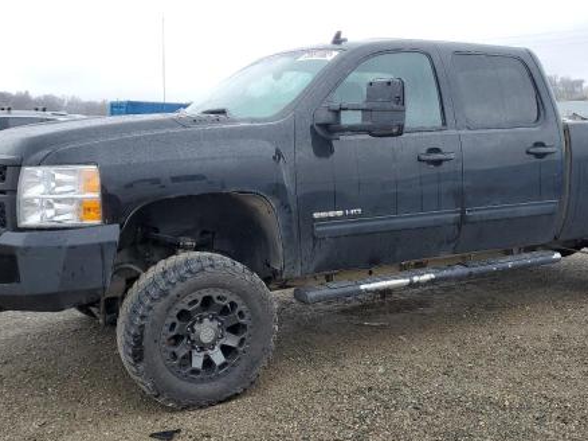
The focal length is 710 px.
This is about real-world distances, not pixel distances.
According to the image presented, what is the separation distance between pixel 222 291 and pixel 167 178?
643 millimetres

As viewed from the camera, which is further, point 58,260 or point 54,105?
point 54,105

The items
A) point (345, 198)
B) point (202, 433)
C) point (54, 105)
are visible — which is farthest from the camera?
point (54, 105)

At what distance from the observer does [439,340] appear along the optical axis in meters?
4.76

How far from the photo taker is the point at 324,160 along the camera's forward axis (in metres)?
4.08

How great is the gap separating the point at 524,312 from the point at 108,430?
3.32m

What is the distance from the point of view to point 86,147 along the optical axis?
139 inches

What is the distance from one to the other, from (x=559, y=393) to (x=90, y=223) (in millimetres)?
2627

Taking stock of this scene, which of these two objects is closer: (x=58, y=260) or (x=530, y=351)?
(x=58, y=260)

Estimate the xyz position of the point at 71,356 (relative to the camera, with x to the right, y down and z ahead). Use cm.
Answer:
(-141, 87, 461)

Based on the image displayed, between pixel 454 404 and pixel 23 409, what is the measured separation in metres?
2.26

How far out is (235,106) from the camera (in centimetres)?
450

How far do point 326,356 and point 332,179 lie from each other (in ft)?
3.84

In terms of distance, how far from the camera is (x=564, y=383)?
3.95 metres

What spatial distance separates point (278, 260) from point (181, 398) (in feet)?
3.09

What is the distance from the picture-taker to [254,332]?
12.6ft

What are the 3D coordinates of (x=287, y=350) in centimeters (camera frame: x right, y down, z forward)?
(-4, 85, 467)

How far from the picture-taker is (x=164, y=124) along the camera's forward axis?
384cm

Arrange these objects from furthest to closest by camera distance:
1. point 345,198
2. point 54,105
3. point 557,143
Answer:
point 54,105 → point 557,143 → point 345,198

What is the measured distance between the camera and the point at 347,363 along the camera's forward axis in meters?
4.36

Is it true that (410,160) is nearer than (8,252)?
No

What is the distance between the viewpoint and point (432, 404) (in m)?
3.70

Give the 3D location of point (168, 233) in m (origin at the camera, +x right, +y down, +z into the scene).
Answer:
(-0.72, 0.07, 4.14)
